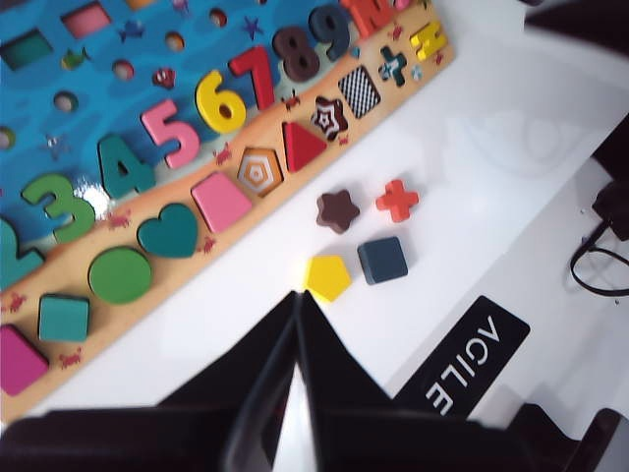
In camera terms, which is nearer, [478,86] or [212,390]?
[212,390]

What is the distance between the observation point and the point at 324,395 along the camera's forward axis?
0.070 metres

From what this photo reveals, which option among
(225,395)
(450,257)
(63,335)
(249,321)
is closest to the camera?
(225,395)

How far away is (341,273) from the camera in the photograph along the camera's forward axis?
0.306m

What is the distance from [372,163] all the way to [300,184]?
0.222 feet

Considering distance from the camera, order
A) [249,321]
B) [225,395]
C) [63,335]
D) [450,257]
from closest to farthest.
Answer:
[225,395], [63,335], [249,321], [450,257]

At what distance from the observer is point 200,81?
0.904 feet

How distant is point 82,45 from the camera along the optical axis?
245 mm

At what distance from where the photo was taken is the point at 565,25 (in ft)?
0.685

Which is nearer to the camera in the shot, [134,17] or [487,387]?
[134,17]

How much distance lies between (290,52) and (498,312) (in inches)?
11.27

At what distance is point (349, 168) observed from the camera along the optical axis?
33.8 cm

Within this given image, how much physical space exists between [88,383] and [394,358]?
0.659 ft

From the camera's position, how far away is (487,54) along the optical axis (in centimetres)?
43.1

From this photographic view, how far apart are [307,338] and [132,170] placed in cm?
19.9

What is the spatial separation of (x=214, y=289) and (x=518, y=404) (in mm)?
287

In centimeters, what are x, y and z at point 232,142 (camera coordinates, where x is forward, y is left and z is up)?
(28.7, 5.8, 6.1)

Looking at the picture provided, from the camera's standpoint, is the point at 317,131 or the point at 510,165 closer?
the point at 317,131

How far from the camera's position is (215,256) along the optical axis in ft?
0.925

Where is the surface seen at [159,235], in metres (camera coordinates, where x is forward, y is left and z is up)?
(0.260, 0.095, 0.001)

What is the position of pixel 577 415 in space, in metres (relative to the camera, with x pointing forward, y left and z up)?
(0.414, -0.235, -0.165)

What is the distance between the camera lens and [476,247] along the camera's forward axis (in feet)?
1.236

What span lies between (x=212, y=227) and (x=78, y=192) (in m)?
0.074
